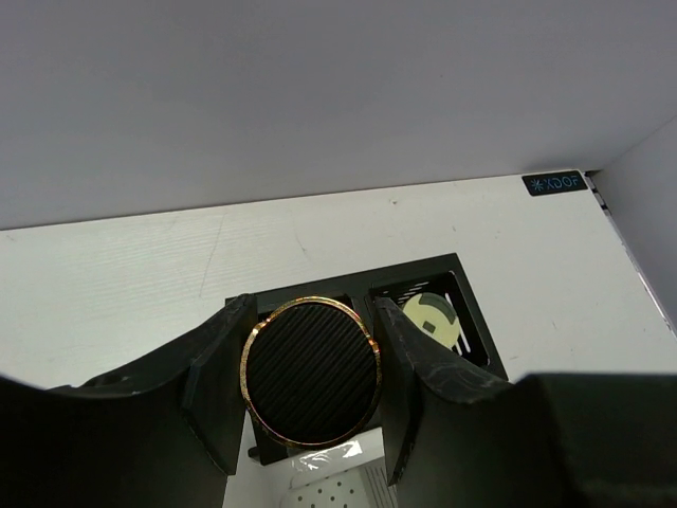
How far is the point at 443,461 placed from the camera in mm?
61

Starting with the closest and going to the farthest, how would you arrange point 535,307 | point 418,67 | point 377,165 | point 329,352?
point 329,352 < point 418,67 < point 377,165 < point 535,307

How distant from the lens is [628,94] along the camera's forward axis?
0.464 metres

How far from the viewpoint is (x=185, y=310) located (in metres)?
0.399

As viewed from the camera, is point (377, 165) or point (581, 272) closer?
point (377, 165)

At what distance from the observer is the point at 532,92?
1.357 feet

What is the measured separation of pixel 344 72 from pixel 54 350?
340 mm

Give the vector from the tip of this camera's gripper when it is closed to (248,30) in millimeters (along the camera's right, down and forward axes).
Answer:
(-48, -165, 119)

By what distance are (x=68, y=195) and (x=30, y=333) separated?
0.126m

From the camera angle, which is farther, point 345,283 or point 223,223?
point 223,223

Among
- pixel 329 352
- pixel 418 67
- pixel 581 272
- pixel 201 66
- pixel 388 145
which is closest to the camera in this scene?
pixel 329 352

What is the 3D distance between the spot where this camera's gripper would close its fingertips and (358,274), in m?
0.164

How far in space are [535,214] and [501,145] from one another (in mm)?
122

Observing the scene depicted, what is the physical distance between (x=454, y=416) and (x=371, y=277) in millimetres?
262

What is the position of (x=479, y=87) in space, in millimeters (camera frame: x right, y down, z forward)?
(139, -159, 384)

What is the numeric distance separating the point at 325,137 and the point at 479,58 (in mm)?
149

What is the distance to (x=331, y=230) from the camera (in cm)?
47.3

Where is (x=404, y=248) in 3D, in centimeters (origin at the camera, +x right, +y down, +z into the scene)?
(8.7, -1.2, 48.6)

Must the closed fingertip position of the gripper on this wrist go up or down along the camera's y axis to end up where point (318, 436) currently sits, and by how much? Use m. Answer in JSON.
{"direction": "down", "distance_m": 0.032}

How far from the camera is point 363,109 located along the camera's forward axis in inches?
14.56

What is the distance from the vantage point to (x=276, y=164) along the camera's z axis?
16.24 inches

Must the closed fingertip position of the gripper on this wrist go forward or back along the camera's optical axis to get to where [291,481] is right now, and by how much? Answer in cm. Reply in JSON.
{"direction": "forward", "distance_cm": 9.7}

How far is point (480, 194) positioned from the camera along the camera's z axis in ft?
1.799

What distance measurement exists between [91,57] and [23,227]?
22.2 cm

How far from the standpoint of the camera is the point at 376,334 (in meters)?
0.130

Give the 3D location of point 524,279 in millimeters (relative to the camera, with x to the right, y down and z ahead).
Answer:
(238, 27, 508)
